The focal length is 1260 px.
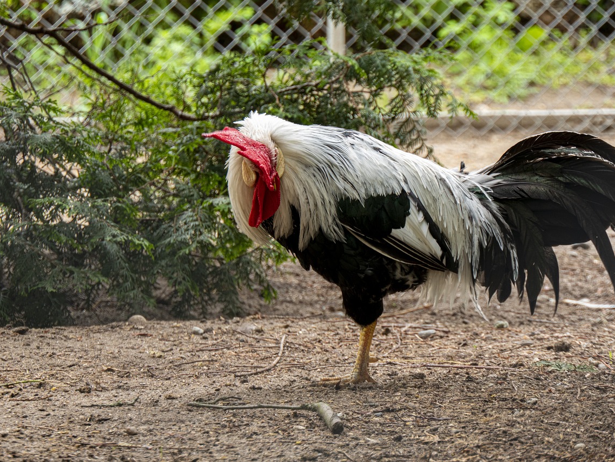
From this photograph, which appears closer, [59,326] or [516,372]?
[516,372]

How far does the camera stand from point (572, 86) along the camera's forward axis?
1870 centimetres

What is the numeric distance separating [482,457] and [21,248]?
13.5 feet

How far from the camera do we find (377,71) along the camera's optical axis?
903 centimetres

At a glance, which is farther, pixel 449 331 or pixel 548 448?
pixel 449 331

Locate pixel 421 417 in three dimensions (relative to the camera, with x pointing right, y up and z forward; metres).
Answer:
(0.51, -0.83, 5.60)

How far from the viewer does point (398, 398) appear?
20.1 ft

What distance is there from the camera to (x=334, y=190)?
620 centimetres

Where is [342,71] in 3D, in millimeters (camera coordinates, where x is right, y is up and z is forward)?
(253, 1146, 9062)

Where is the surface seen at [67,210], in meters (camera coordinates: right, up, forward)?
(-1.55, 0.13, 8.15)

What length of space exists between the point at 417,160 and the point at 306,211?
29.6 inches

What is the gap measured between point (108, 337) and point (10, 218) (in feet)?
3.53

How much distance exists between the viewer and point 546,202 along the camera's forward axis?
6604 millimetres

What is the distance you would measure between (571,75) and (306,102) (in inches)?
423

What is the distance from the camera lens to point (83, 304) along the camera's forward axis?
29.9 feet

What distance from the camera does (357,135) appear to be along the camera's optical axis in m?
6.74

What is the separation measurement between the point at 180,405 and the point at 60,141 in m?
2.95

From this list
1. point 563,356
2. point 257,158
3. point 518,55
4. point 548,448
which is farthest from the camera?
point 518,55

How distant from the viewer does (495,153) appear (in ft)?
51.5

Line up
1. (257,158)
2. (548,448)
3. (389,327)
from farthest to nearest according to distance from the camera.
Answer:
(389,327), (257,158), (548,448)

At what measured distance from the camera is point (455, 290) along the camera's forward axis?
7.04m

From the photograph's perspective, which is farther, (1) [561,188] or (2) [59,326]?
(2) [59,326]

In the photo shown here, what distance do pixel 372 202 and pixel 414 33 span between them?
13.8 m
